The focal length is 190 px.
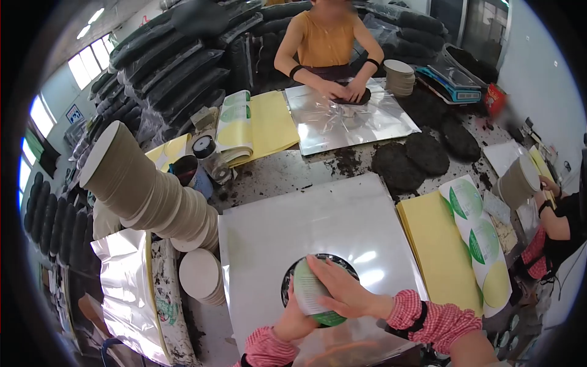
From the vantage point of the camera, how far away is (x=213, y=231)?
0.50 metres

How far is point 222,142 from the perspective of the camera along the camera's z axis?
671mm

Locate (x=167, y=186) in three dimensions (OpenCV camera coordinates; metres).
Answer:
(-0.306, -0.010, 0.329)

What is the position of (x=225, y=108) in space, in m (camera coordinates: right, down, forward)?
(-0.394, -0.398, 0.782)

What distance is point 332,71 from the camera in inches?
37.75

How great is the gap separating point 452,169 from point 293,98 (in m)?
0.75

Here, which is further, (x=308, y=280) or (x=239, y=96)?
(x=239, y=96)

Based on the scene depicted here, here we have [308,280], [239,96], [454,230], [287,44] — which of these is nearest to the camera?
[308,280]

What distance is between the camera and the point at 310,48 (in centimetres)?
72.6

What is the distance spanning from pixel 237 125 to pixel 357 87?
54.0 centimetres

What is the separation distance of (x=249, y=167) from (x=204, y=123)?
13.79 inches

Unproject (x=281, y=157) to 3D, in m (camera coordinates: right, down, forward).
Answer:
(-0.096, -0.125, 0.679)

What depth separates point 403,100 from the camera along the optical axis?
0.74 m

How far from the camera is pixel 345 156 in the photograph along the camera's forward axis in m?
0.65

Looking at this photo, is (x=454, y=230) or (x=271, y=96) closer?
(x=454, y=230)

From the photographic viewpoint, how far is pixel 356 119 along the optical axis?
2.332 ft

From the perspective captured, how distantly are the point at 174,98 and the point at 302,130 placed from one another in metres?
1.31

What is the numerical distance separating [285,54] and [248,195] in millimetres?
634

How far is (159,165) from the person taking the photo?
662 millimetres

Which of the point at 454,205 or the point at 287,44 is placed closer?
the point at 454,205

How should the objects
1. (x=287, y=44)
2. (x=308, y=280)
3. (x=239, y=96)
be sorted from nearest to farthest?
(x=308, y=280) → (x=287, y=44) → (x=239, y=96)

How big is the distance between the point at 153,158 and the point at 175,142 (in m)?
0.14

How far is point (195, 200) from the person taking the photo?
43.6 cm
